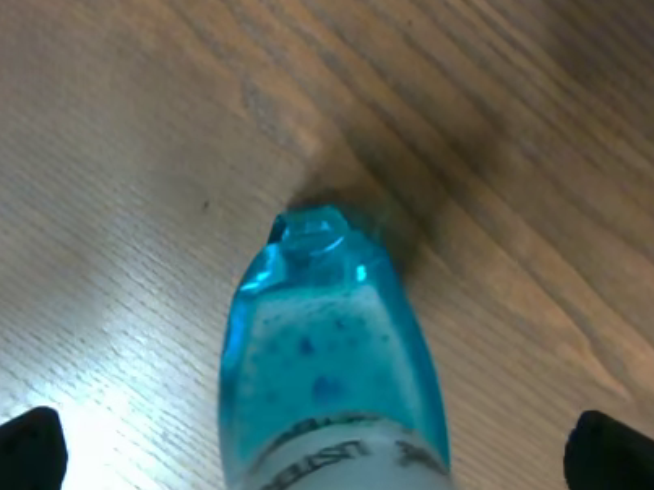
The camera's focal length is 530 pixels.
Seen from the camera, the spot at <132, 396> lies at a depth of 8.5 in.
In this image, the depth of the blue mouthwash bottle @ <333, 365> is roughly 5.5 in.
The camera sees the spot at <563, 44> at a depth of 8.2 in.
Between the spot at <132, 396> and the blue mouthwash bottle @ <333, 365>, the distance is 4.6 in.
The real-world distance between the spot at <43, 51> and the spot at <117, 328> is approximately 4.4 in.
